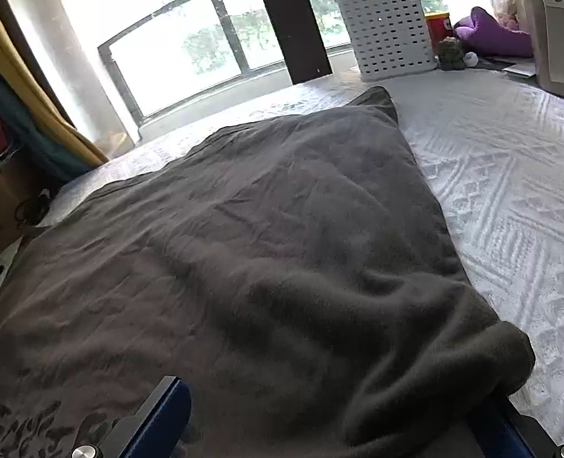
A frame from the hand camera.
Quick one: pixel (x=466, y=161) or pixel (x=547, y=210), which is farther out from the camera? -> Probably pixel (x=466, y=161).
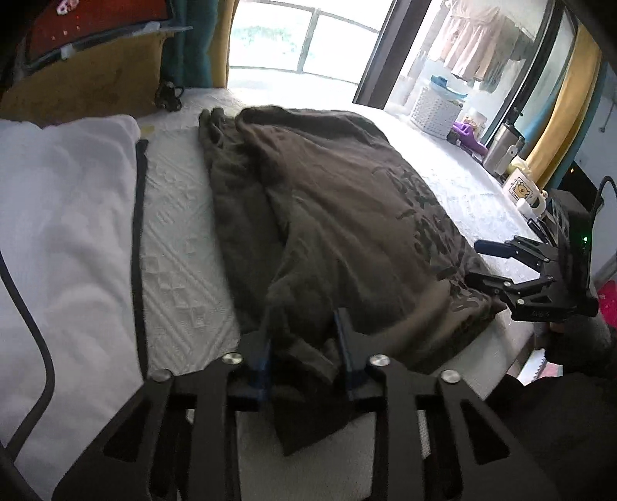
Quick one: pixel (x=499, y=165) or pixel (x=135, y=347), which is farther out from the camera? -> Probably pixel (x=499, y=165).
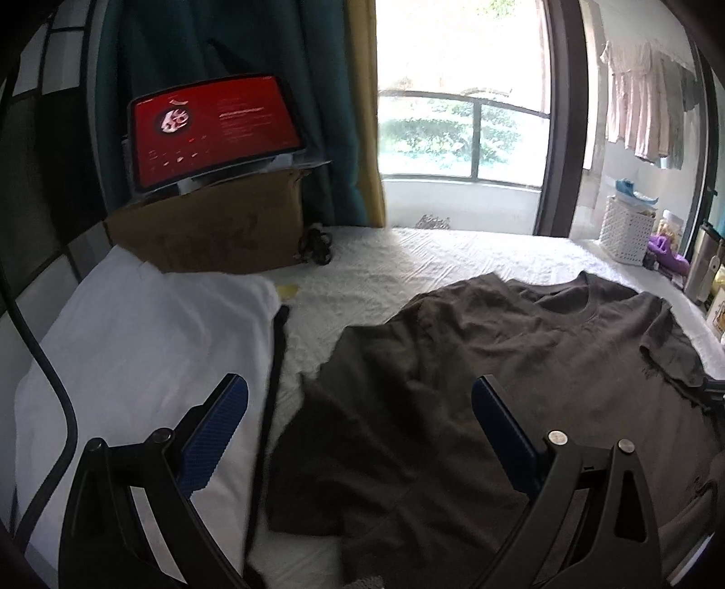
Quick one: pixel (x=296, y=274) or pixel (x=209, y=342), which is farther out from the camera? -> Probably pixel (x=296, y=274).
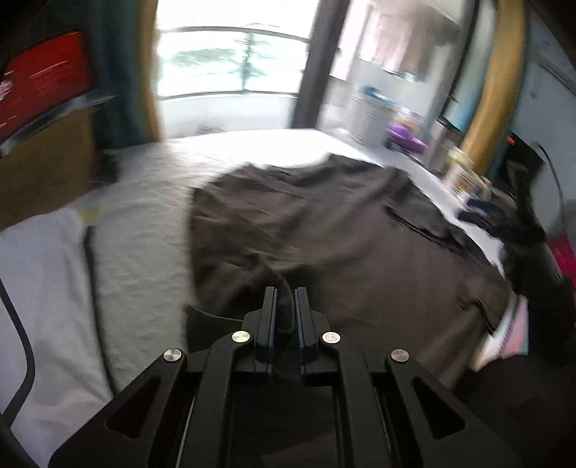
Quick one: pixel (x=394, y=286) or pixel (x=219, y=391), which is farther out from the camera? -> Probably pixel (x=394, y=286).
